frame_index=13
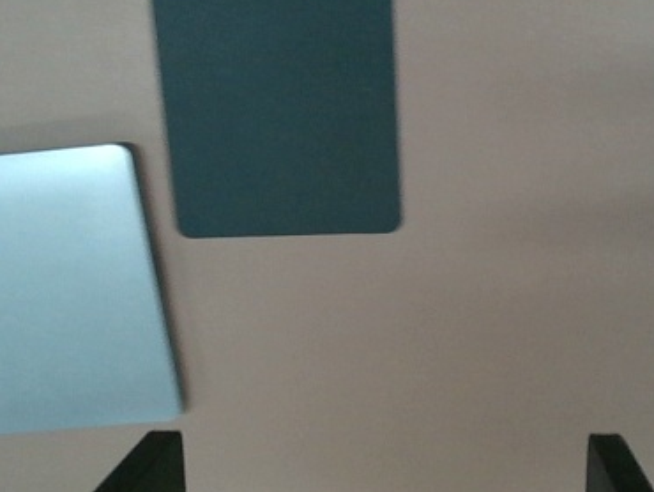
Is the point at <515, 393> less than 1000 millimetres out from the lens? Yep
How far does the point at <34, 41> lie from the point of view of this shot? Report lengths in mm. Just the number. 490
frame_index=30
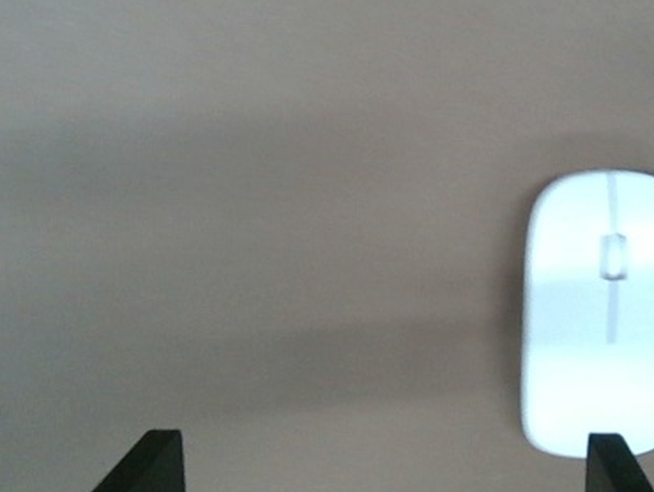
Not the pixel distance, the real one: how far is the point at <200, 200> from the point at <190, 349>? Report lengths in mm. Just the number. 62
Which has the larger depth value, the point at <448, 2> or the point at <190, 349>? point at <190, 349>
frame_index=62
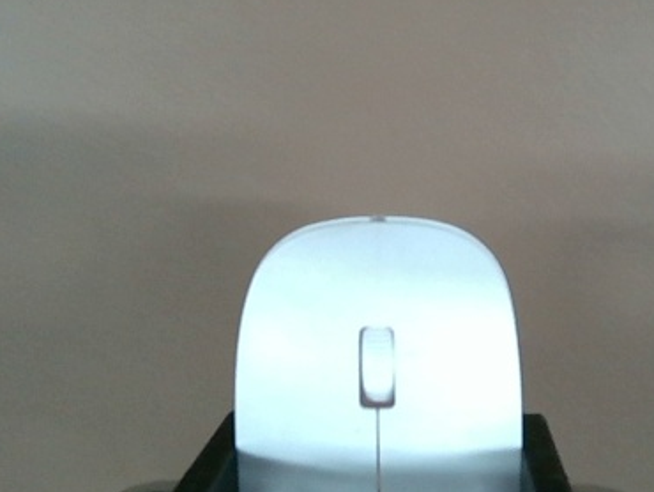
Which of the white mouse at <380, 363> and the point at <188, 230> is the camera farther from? point at <188, 230>
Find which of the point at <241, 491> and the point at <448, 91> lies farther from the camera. point at <448, 91>
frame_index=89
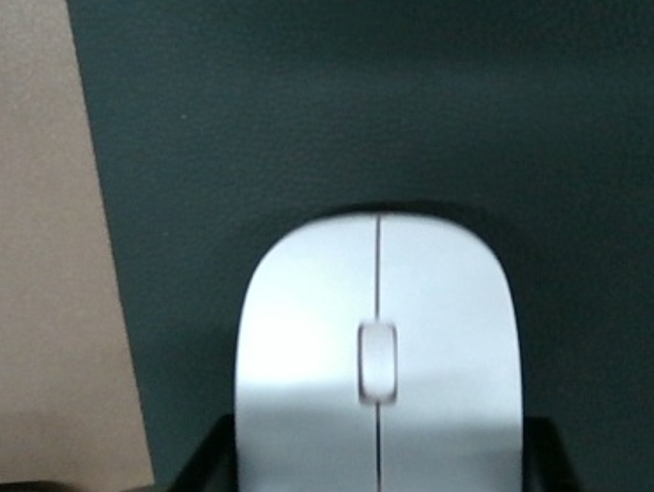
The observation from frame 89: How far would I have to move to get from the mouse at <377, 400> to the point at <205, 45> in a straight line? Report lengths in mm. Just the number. 81
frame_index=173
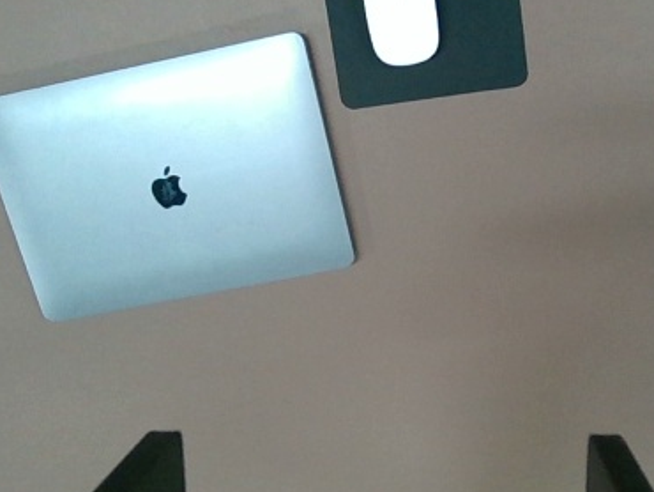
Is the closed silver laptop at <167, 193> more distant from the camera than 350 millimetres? Yep
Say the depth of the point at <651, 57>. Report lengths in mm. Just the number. 549
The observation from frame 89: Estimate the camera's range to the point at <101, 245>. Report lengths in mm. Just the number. 166
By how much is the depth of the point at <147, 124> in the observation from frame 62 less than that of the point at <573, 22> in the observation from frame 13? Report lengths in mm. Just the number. 187
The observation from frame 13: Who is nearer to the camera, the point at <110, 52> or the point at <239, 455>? point at <110, 52>
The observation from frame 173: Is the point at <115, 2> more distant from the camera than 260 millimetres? Yep
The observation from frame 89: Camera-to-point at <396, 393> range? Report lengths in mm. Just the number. 138
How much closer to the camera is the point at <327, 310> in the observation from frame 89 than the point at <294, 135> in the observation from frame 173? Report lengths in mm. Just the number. 470
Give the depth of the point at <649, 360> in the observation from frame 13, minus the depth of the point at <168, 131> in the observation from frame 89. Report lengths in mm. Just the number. 335
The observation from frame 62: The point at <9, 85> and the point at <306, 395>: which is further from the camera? point at <9, 85>
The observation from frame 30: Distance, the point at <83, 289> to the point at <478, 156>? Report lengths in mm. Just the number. 164
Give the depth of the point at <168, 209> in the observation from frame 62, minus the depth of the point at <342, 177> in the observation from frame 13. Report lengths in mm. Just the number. -235
